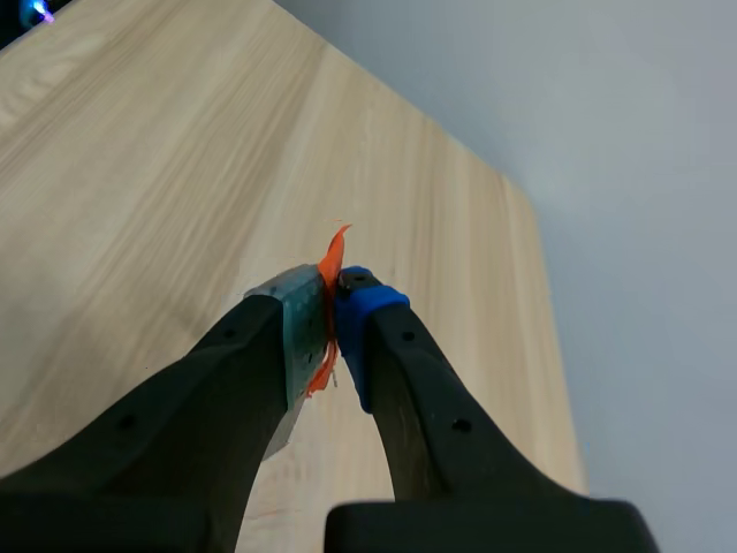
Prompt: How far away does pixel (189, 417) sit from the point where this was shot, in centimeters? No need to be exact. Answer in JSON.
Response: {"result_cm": 7}

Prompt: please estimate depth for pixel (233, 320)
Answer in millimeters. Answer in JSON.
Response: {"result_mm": 93}

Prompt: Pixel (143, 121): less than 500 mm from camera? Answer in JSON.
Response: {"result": true}

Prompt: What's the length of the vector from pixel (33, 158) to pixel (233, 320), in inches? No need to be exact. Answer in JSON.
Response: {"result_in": 11}

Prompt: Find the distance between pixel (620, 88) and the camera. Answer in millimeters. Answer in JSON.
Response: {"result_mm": 589}

